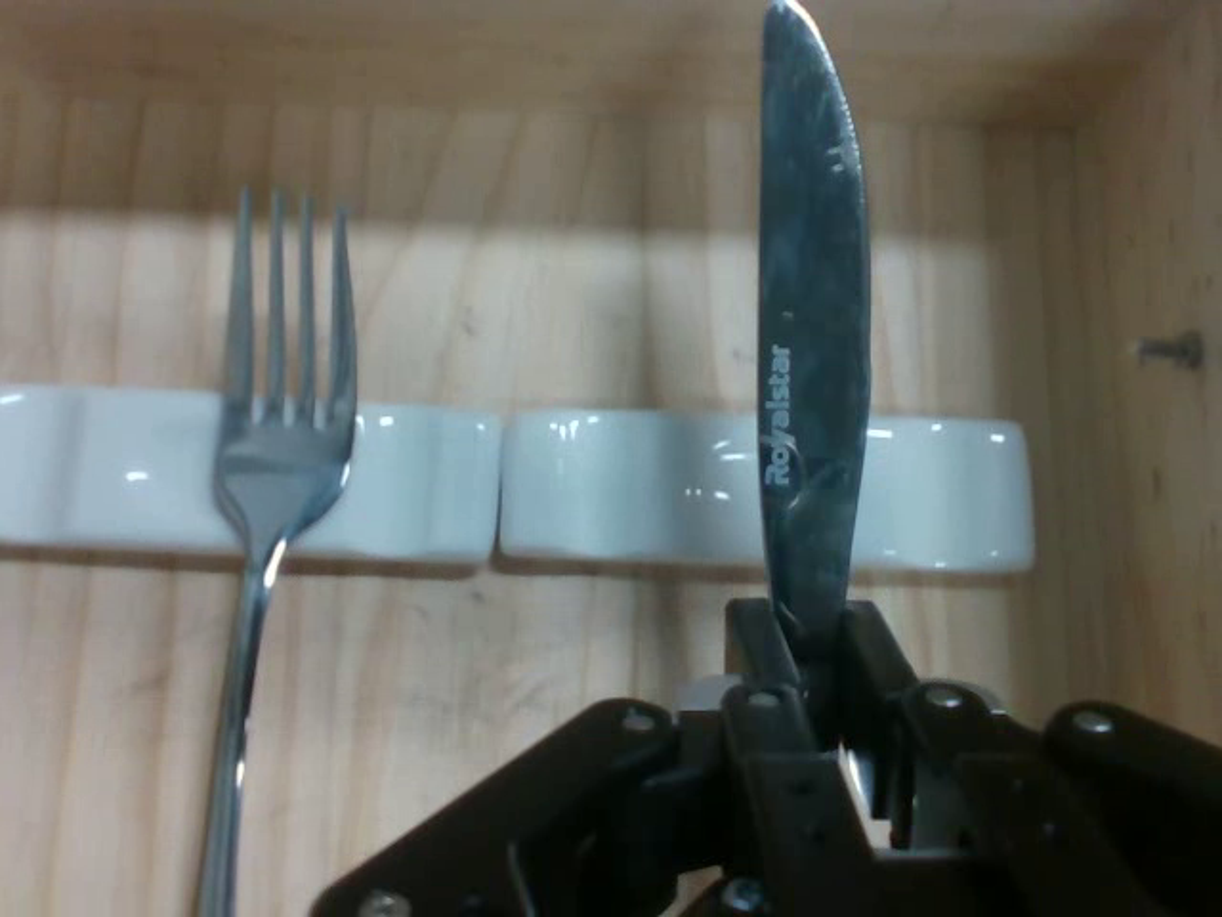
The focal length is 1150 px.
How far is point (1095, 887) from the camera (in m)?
0.094
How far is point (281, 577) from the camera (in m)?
0.239
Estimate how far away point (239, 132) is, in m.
0.257
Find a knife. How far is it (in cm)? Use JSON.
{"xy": [812, 402], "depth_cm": 17.5}
